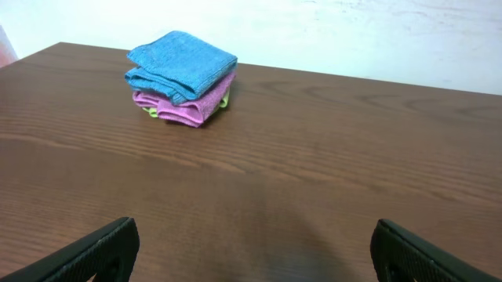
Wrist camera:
From the end effector fingertips to the cloth at 182,63 it is 33.4 cm.
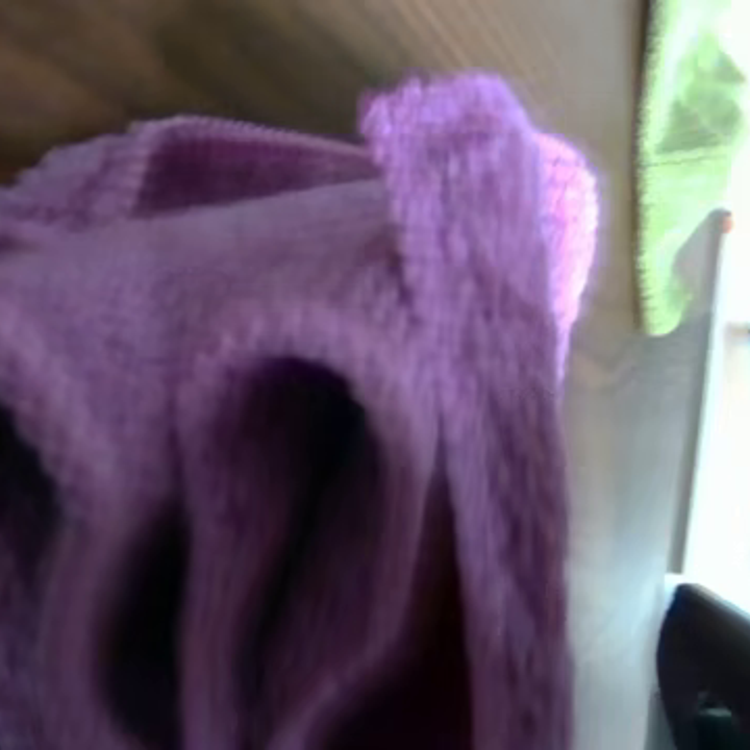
From the end effector fingertips to the cloth at 190,413 it is 5.4 cm.
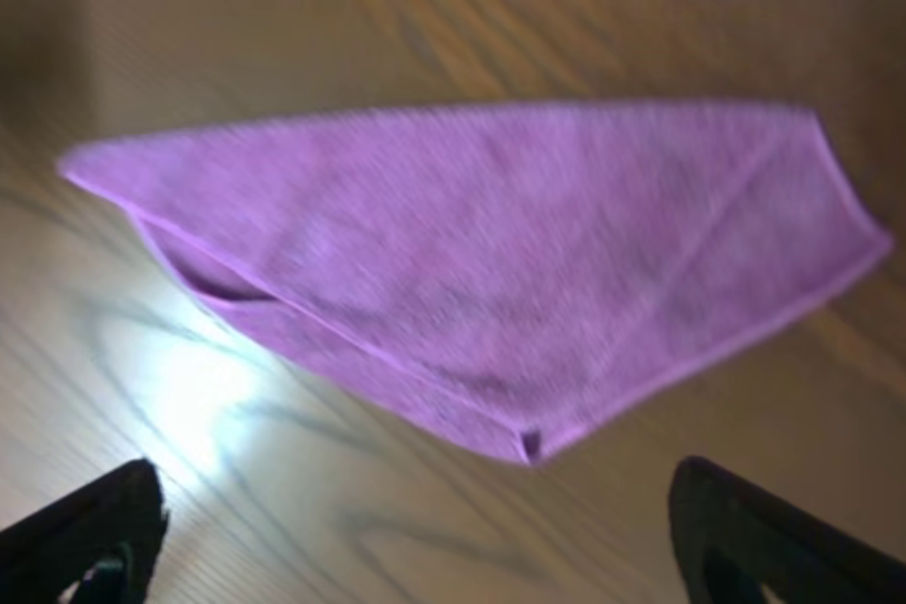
From the end effector fingertips to the cloth at 504,260 it is 19.9 cm.
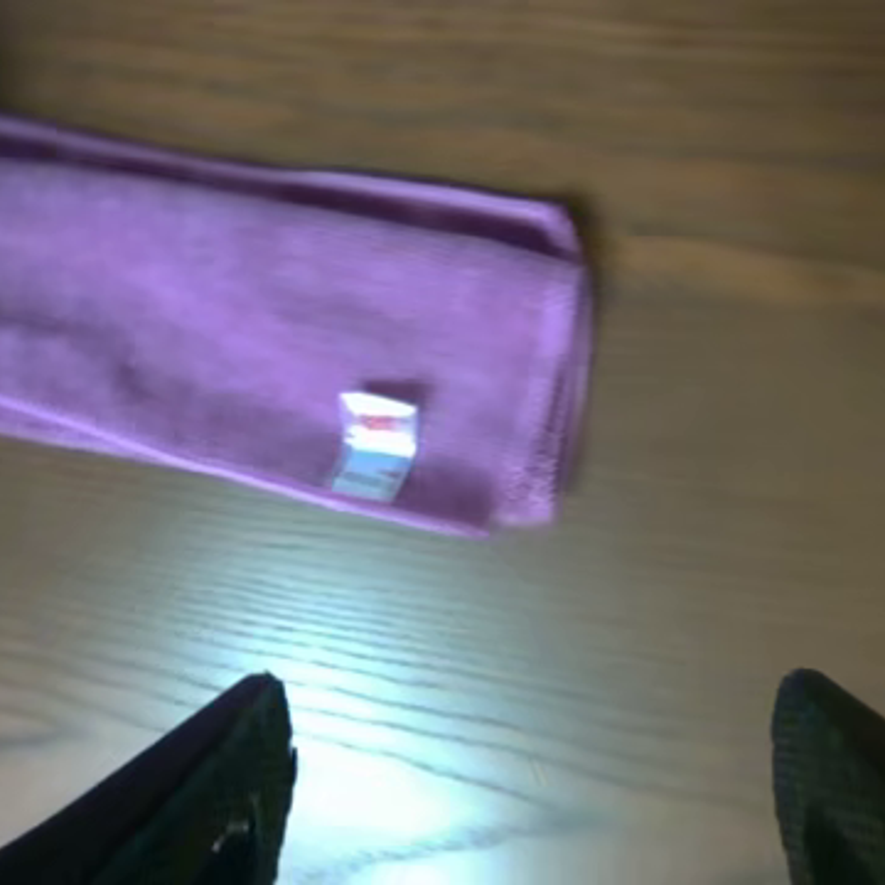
From the end effector fingertips to the white tag at 377,419 it is 19.4 cm.
